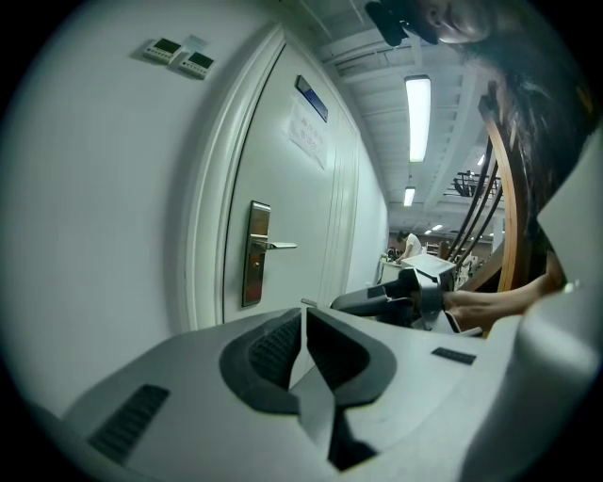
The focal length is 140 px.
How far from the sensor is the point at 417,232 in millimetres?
3901

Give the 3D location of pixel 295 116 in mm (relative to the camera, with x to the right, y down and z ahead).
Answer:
(-29, -516, 479)

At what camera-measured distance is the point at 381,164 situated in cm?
218.8

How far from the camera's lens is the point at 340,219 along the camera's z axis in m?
0.920

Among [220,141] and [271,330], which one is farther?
[220,141]

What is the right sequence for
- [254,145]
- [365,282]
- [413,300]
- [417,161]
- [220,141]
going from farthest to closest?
[365,282], [417,161], [254,145], [220,141], [413,300]

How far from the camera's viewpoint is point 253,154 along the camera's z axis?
37.7 centimetres

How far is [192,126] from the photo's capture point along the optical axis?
0.228 metres

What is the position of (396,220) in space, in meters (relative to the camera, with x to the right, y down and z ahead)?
(2.806, -0.583, 3.793)

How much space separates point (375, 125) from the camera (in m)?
1.370

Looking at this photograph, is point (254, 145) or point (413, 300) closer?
point (413, 300)

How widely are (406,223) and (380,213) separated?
2.138m

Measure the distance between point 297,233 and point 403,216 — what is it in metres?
4.341

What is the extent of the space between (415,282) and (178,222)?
0.438m

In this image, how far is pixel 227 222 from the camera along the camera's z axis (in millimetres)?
349

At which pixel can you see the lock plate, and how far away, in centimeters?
[254, 254], 41.6 centimeters

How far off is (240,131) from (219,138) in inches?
3.43

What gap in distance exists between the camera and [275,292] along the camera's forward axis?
515mm
